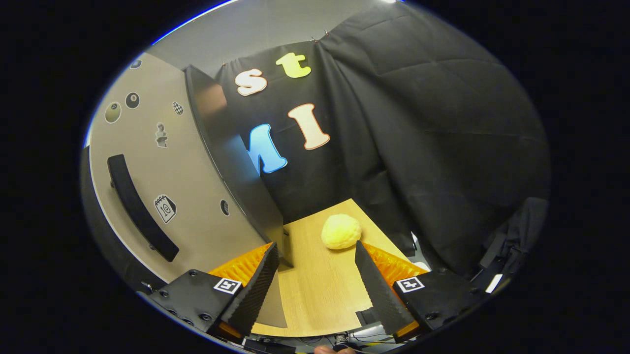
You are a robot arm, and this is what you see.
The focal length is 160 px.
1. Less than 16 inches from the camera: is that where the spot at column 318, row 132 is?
No
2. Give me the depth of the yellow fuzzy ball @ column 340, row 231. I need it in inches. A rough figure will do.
22 inches
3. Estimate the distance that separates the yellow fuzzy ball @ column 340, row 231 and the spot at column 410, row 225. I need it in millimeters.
556 millimeters
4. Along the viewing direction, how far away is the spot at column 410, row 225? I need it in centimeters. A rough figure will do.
81 centimeters
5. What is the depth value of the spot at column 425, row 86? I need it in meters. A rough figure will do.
0.41 meters
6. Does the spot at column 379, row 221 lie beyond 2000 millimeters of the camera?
No
